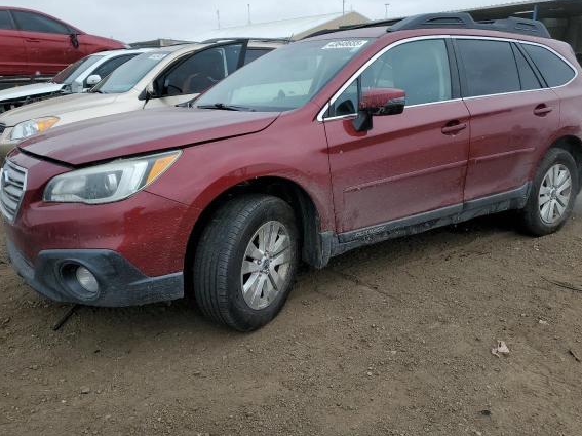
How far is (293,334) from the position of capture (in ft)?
10.3

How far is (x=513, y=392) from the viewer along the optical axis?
8.53 feet

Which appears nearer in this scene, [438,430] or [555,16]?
[438,430]

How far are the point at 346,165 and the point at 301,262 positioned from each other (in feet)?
3.12

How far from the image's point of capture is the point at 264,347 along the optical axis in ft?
9.86

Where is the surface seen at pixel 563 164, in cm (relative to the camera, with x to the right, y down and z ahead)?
(231, -45, 465)

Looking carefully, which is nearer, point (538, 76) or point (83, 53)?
point (538, 76)

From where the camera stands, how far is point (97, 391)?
265 centimetres

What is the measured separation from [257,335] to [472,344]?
118 cm

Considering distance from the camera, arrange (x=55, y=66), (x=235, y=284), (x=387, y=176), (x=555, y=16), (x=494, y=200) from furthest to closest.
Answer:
(x=555, y=16)
(x=55, y=66)
(x=494, y=200)
(x=387, y=176)
(x=235, y=284)

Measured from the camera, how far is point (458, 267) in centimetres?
406

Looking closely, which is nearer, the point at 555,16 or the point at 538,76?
the point at 538,76

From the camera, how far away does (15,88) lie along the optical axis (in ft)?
29.5

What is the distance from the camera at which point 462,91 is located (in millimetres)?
3932

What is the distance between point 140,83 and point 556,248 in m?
4.77

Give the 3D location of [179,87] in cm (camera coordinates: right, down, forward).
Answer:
(-130, -152, 640)

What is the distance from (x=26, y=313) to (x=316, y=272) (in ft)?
6.30

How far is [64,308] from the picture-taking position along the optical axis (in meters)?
3.47

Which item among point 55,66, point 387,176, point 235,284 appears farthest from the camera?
point 55,66

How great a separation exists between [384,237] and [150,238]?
5.25 ft

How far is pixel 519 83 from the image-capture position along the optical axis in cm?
436

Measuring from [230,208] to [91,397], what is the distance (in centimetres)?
113

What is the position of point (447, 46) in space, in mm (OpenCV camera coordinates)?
(1123, -1234, 3942)
